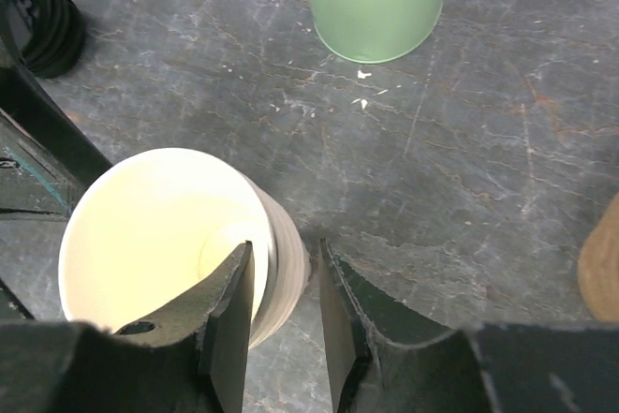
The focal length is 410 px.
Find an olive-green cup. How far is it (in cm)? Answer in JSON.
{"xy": [375, 14], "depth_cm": 27.2}
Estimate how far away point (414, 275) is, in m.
0.298
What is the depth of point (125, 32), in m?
0.399
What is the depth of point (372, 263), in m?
0.307
